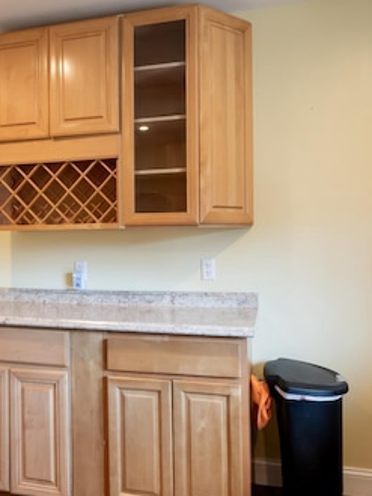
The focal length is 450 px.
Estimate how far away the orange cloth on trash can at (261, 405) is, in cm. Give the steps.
Endpoints: (253, 374), (262, 429)
Physical size ≈ 23.8 cm
Size in pixels = √((262 − 253)² + (429 − 374)²) = 56 px
Distance from the camera = focal length × physical size / size in pixels = 450 × 23.8 / 56 = 191.2 cm
